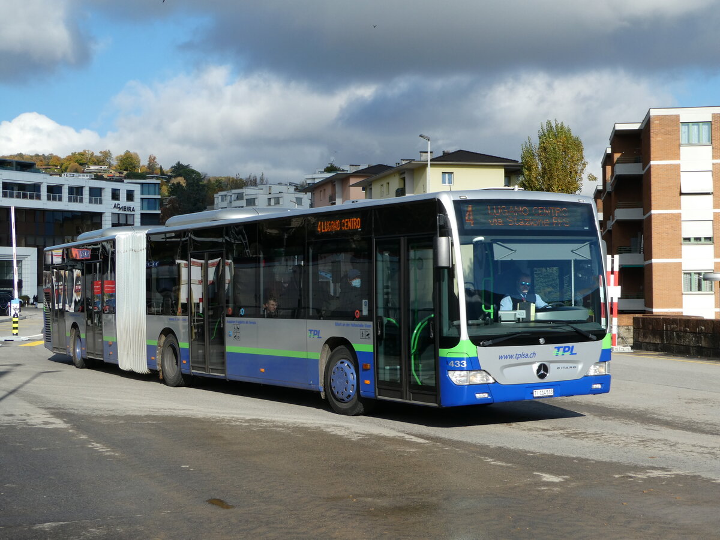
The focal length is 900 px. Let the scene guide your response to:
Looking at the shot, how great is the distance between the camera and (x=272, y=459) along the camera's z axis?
29.5ft

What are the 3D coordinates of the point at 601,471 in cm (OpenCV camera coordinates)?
(221, 184, 823)

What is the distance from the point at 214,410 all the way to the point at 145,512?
21.3ft

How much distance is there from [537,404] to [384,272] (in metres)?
3.63

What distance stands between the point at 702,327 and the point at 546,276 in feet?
45.7

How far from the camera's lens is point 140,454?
9.43 meters

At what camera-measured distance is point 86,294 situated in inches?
832

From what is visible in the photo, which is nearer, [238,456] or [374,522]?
[374,522]

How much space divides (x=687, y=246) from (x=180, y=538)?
2305 inches

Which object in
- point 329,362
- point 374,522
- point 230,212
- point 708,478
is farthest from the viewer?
point 230,212

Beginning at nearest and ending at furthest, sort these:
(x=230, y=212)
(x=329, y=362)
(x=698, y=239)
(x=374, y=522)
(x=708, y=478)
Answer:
(x=374, y=522)
(x=708, y=478)
(x=329, y=362)
(x=230, y=212)
(x=698, y=239)

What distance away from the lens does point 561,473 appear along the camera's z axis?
26.7ft

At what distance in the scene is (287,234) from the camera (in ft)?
44.7

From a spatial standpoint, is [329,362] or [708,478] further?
[329,362]

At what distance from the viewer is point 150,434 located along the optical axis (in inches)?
427

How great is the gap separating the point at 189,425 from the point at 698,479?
6.37 metres

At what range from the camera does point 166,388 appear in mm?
17031

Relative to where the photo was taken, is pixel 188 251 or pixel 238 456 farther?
pixel 188 251

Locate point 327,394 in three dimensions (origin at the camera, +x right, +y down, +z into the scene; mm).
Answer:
(-464, 1768, 12758)

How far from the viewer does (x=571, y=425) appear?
11.3 metres

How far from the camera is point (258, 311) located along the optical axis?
14328 millimetres

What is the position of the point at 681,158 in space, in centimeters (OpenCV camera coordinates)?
(2161, -747, 6031)

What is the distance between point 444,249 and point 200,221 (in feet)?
23.9
